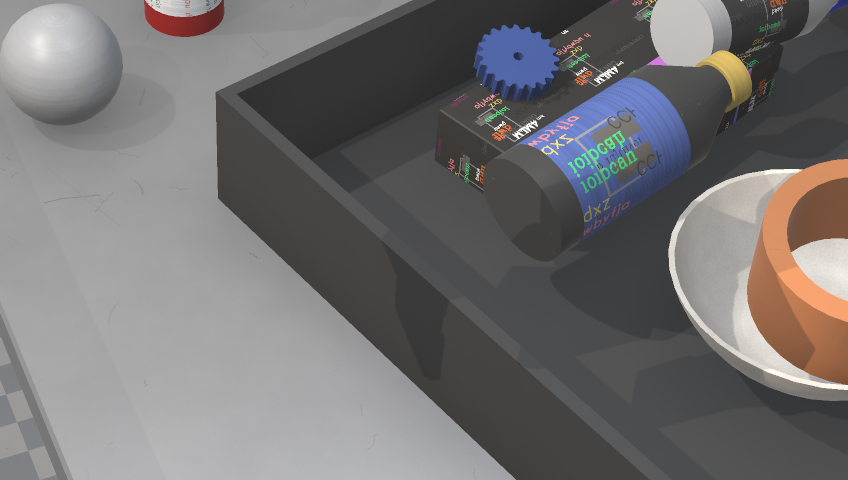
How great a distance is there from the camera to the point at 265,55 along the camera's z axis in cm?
107.3

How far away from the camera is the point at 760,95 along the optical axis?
1.058m

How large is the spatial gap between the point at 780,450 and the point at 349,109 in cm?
30.1

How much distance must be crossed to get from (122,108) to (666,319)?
0.330m

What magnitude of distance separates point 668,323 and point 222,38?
0.328 meters

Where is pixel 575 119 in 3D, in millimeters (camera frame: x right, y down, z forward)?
(75, -60, 902)

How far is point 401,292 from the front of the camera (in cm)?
87.0

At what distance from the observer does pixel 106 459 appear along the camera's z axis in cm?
85.5

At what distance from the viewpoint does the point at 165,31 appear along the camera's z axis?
3.542 ft

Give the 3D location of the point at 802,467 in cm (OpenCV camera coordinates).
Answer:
(18.1, 10.9, 87.4)

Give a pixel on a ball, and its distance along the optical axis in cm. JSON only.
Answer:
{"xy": [61, 64], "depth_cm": 97.1}

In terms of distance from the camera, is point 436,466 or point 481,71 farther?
point 481,71

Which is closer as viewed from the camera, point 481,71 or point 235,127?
point 235,127

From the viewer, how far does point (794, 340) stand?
848 millimetres

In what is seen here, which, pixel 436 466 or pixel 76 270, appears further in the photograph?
pixel 76 270

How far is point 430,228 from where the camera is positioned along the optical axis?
974 millimetres

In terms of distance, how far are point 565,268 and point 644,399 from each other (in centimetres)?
9.4

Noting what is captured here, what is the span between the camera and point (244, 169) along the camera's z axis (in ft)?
3.097
